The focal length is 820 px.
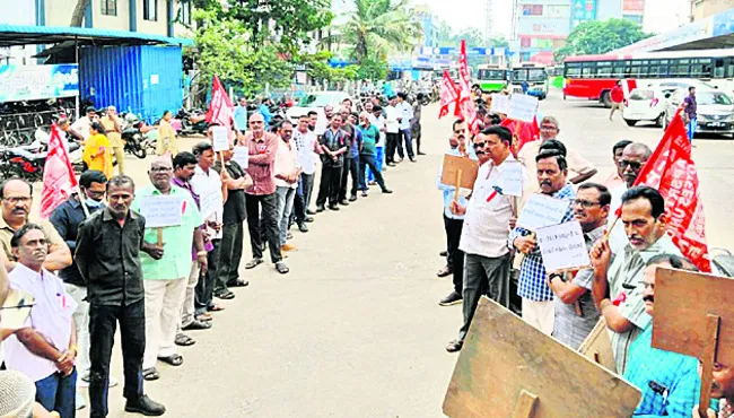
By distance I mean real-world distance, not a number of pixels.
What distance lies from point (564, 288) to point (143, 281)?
2.99 m

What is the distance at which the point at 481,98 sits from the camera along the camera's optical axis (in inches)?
782

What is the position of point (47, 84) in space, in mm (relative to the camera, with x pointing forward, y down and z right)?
(18875, -2888, -7382)

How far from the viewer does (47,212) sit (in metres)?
6.05

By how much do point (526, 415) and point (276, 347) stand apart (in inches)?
174

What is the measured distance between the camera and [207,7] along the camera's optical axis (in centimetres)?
2995

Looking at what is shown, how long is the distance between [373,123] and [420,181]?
2.16 meters

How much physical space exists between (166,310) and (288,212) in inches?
176

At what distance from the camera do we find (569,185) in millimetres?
5641

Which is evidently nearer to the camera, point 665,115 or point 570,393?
point 570,393

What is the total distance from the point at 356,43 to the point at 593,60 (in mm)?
13526

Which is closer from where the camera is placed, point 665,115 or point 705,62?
point 665,115

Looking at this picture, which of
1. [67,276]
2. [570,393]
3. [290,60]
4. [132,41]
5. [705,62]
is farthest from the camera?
[705,62]

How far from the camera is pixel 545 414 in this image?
2789 millimetres

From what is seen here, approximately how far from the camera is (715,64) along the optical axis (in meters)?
34.9

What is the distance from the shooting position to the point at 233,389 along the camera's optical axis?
606cm

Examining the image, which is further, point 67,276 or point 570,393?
point 67,276

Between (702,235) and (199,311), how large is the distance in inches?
180

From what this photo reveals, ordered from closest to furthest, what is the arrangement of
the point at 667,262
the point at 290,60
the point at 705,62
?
the point at 667,262
the point at 290,60
the point at 705,62

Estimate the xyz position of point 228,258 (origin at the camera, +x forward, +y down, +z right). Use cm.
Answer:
(848, 51, -144)

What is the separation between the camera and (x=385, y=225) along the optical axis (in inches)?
494

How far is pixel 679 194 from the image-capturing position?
526cm

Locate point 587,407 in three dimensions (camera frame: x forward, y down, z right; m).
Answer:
(2.71, 0.66, 0.73)
